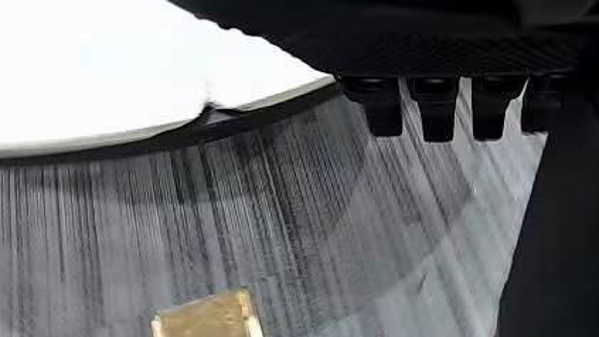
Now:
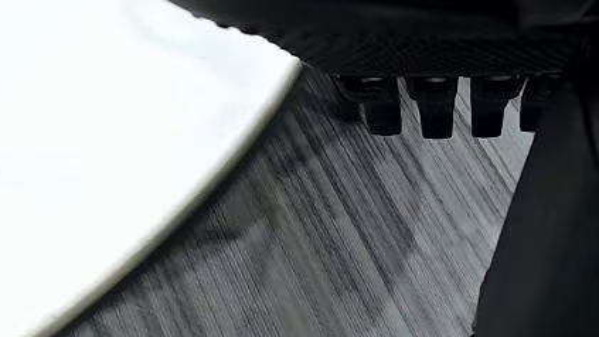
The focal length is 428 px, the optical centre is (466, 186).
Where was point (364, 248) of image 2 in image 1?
[434, 190]
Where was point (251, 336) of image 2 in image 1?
[335, 237]
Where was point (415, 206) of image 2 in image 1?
[480, 167]
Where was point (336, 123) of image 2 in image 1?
hidden
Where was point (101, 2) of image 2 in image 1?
out of view
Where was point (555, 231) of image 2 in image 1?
on the gripper
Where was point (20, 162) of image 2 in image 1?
out of view
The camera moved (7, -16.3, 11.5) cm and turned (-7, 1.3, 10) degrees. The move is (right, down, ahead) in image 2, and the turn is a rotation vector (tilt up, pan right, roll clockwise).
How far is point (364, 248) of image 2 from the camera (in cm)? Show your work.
In image 1: (434, 190)
Lens distortion: small
Corrected for the turn = (434, 190) rotated by (7, -1.3, -10) degrees = (421, 144)
Parallax in y = 144 − 248 = -104 px
Pixels from centre = 144 − 186 = -42 px
Depth = (focal length × move down − pixels from centre × move ahead) ÷ parallax = (428 × (-16.3) − (-42) × 11.5) ÷ (-104) = (-6976.4 − (-483)) ÷ (-104) = -6493.4 ÷ (-104) = 62.4 cm
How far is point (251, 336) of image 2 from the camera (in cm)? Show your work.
In image 1: (335, 237)
Lens distortion: small
Corrected for the turn = (335, 237) rotated by (7, -1.3, -10) degrees = (332, 208)
Parallax in y = 208 − 336 = -128 px
Pixels from centre = 208 − 186 = 22 px
Depth = (focal length × move down − pixels from centre × move ahead) ÷ parallax = (428 × (-16.3) − 22 × 11.5) ÷ (-128) = (-6976.4 − 253) ÷ (-128) = -7229.4 ÷ (-128) = 56.5 cm
